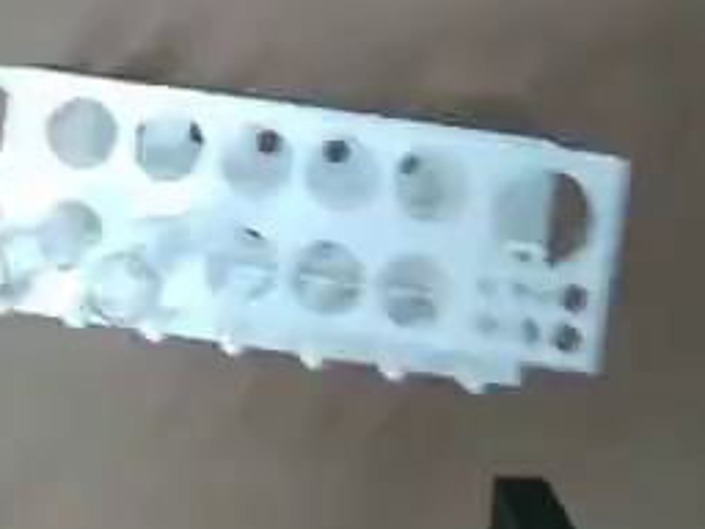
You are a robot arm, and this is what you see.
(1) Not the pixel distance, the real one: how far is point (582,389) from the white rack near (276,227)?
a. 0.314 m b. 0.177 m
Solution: b.
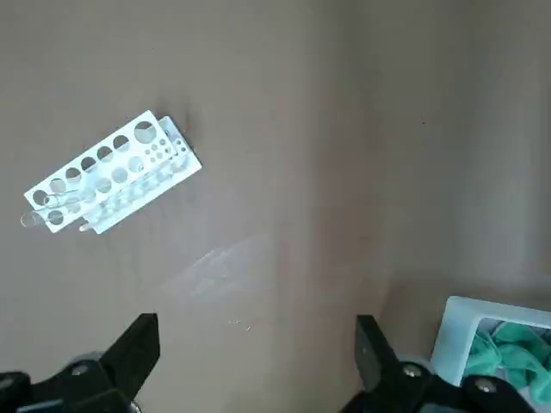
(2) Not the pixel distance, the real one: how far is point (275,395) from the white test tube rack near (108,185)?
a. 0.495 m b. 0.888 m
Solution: a.
